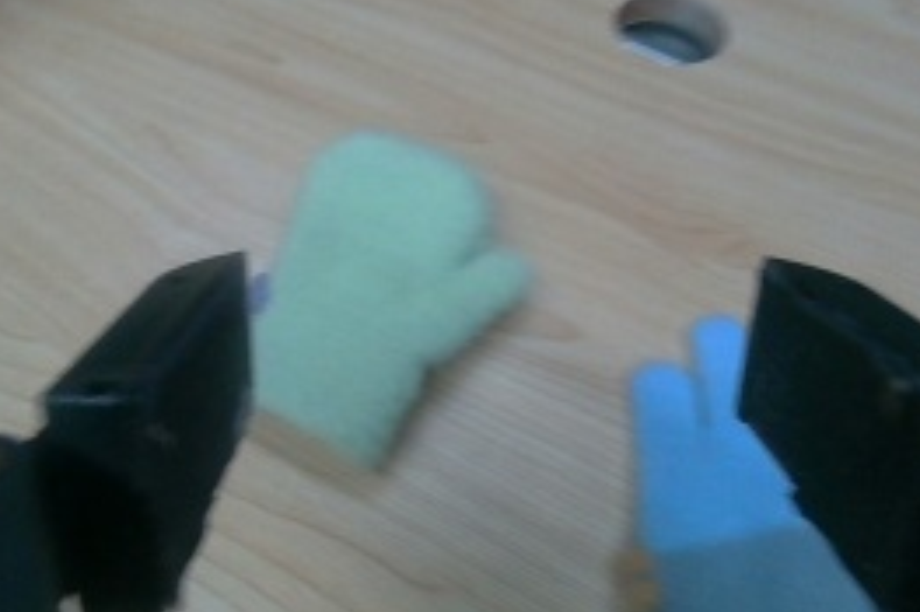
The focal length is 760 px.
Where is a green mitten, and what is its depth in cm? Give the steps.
Position in the image: (393, 281)
Edge pixels: (300, 428), (457, 163)
Apparent span = √((457 - 300)² + (428 - 163)²) = 308 px
Actual span ≈ 10.3 cm
Depth = focal length × actual span / apparent span = 760 × 10.3 / 308 = 25.4 cm
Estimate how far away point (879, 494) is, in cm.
7.4
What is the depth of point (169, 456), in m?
0.073
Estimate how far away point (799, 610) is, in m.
0.195
